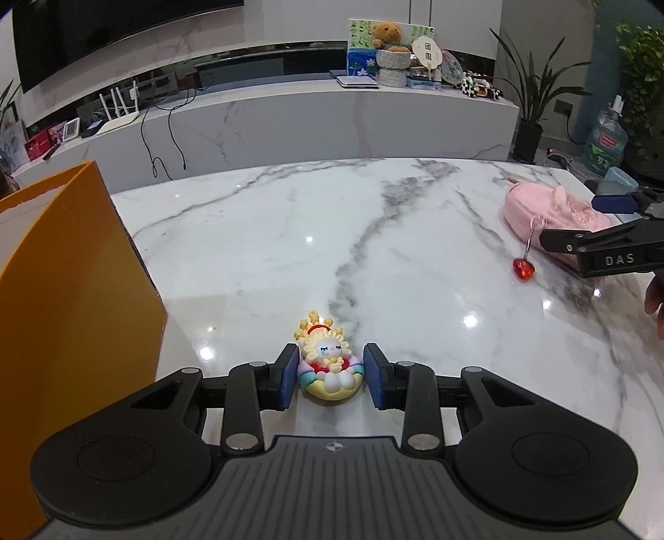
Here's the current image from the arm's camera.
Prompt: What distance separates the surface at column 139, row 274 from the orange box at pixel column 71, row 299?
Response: 6.5 centimetres.

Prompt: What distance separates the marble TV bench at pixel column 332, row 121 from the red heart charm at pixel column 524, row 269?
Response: 107.2 centimetres.

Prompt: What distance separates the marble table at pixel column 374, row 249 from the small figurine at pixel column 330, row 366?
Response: 11.7 centimetres.

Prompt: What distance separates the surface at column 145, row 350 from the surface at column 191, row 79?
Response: 141.5 centimetres.

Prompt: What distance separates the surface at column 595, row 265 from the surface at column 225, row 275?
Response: 27.0 centimetres.

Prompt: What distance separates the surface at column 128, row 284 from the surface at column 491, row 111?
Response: 145.4 centimetres.

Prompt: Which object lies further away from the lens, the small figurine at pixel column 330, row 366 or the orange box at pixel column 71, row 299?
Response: The small figurine.

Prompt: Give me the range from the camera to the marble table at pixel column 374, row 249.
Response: 23.3 centimetres.

